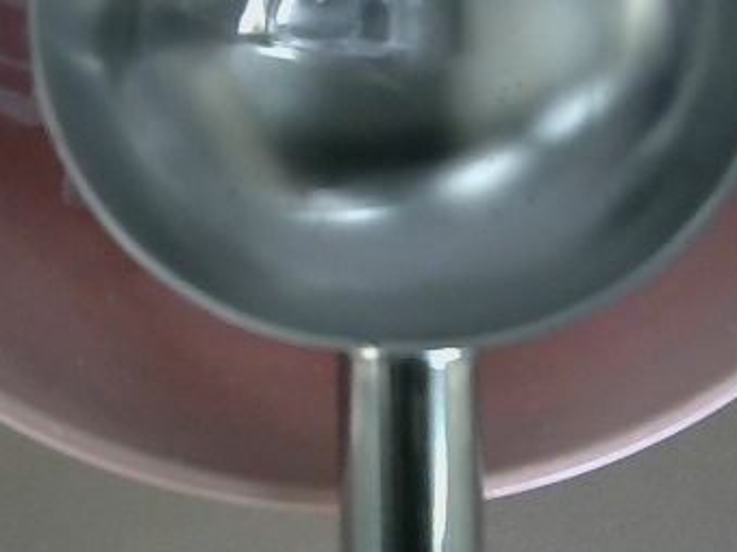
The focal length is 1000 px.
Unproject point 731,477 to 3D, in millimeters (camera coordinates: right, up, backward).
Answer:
(84, -47, -244)

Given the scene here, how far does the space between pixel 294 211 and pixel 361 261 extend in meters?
0.012

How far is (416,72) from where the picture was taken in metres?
0.137

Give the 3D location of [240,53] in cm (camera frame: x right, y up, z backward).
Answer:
(-1.8, 3.1, -13.6)

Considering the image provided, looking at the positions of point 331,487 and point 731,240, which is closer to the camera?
point 331,487

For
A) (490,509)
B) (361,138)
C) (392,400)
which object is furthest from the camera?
(490,509)

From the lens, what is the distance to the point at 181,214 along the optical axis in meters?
0.133

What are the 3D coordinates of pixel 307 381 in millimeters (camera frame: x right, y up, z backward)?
(-10, -16, -159)

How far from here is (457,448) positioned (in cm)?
11.7

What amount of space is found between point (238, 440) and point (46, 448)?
0.096 meters

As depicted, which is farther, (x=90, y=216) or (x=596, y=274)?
(x=90, y=216)

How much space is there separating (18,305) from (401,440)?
7.6 cm

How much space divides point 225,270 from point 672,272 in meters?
0.083

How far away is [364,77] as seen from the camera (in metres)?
0.136

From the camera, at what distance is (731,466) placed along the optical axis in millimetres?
244

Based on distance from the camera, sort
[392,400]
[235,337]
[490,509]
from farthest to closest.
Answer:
[490,509]
[235,337]
[392,400]

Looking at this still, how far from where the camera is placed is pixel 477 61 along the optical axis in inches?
5.41

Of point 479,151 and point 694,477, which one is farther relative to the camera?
point 694,477

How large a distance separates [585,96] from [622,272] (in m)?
0.025

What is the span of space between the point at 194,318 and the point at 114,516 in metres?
0.084

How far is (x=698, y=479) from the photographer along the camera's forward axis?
24.4 centimetres

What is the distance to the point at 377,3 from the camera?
0.136m

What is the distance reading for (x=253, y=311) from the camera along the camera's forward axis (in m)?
0.125
